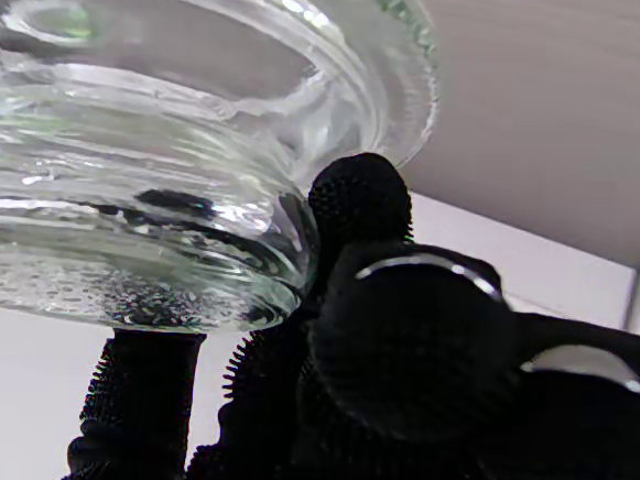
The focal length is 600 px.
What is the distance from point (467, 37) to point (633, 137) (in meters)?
0.106

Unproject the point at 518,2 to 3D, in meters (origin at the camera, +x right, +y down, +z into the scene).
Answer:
(0.092, -0.114, 0.303)

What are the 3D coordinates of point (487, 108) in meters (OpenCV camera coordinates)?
(0.099, -0.081, 0.388)

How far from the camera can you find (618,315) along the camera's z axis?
0.469 metres

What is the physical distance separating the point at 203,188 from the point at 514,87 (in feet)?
1.038

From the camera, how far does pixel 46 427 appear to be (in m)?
0.408

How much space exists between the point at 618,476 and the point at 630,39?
28.6 centimetres

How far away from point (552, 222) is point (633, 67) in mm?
184

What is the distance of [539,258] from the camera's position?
48.8 centimetres

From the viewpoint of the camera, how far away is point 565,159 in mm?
404

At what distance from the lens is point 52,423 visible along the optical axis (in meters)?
0.410

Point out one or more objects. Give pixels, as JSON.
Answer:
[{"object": "lid", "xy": [119, 79]}]

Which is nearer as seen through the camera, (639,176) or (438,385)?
(438,385)

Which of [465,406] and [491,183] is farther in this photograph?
[491,183]

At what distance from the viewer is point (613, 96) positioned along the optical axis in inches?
13.21

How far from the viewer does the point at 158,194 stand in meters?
0.077

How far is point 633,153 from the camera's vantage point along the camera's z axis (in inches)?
14.58
